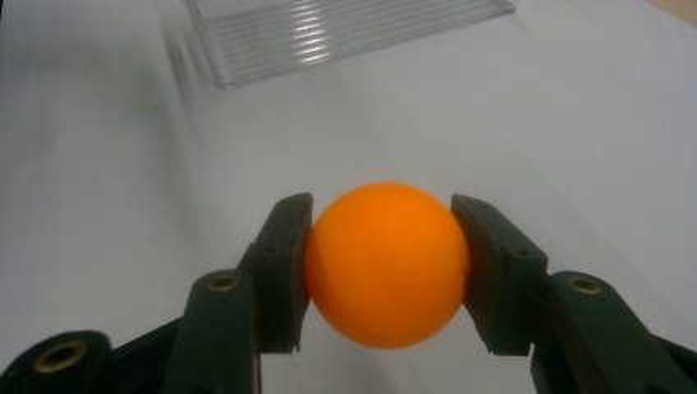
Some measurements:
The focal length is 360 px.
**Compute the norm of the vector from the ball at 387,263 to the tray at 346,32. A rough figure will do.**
about 26 centimetres

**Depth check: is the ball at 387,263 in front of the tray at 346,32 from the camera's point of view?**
yes

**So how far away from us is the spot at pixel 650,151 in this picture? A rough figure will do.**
about 21 centimetres

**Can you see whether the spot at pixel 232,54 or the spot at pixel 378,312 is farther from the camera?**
the spot at pixel 232,54

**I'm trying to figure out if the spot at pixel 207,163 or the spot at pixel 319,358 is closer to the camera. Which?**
the spot at pixel 319,358

